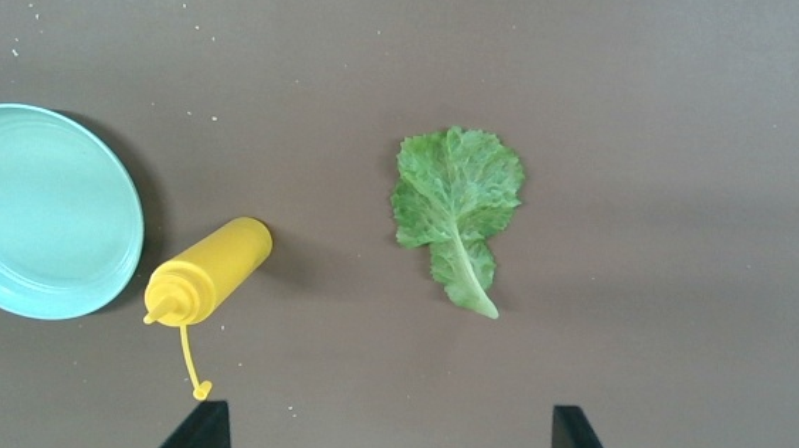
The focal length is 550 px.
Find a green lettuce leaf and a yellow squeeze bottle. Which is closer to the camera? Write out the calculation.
Green lettuce leaf: pixel (459, 204), depth ~ 47.7 cm
Yellow squeeze bottle: pixel (206, 274), depth ~ 37.7 cm
Compare the depths: 37.7 < 47.7
Answer: yellow squeeze bottle
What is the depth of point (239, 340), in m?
0.54
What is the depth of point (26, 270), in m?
0.52
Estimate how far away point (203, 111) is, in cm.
48.4
